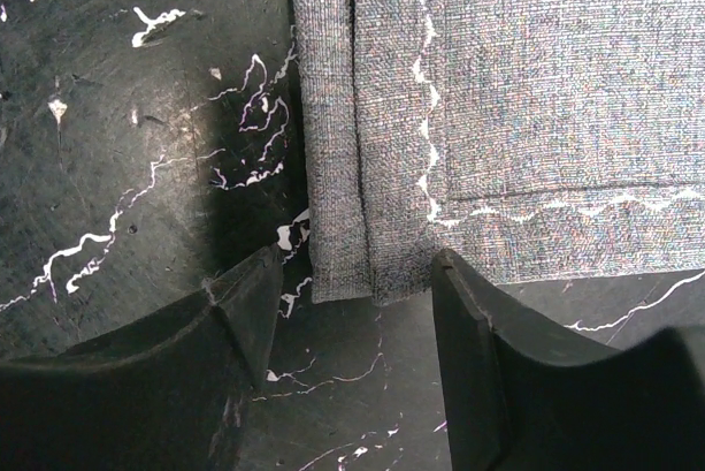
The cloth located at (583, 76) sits 8.9 centimeters from the gripper's fingertips.
